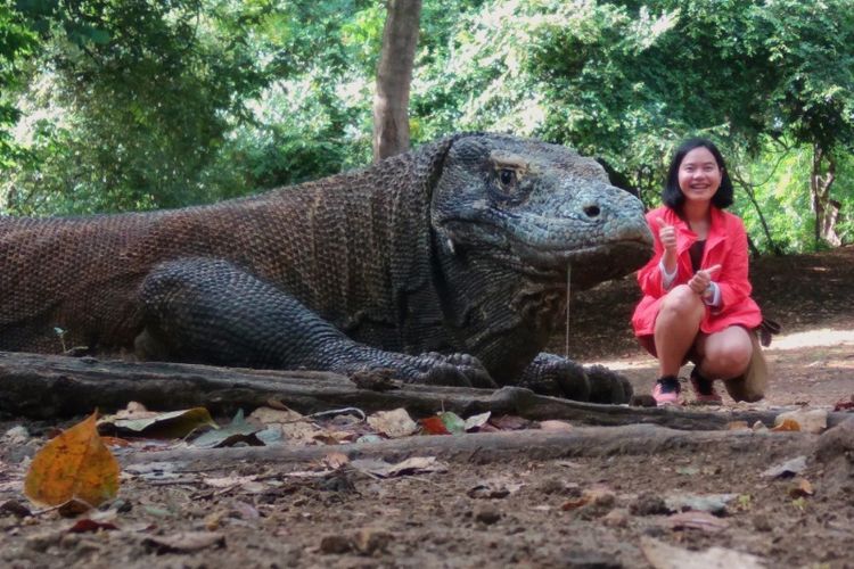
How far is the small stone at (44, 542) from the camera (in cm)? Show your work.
Opposite edges: (26, 543), (62, 538)
True size ≈ 4.7 cm
Size in the image = √((62 − 26)² + (543 − 538)²) = 36 px
Focal length ≈ 1130 px
Distance from the camera = focal length × true size / size in the image = 1130 × 4.7 / 36 = 147.5 cm
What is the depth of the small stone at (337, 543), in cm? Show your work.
Opposite edges: (319, 544), (352, 544)
True size ≈ 4.1 cm
Size in the image = 352 − 319 = 33 px
Distance from the camera = focal length × true size / size in the image = 1130 × 4.1 / 33 = 140.4 cm
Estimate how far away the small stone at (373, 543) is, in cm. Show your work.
Opposite edges: (355, 538), (392, 538)
True size ≈ 4.6 cm
Size in the image = 392 − 355 = 37 px
Distance from the camera = focal length × true size / size in the image = 1130 × 4.6 / 37 = 140.5 cm
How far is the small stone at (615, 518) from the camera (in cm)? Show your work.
Opposite edges: (602, 518), (629, 518)
True size ≈ 3.9 cm
Size in the image = 629 − 602 = 27 px
Distance from the camera = focal length × true size / size in the image = 1130 × 3.9 / 27 = 163.2 cm
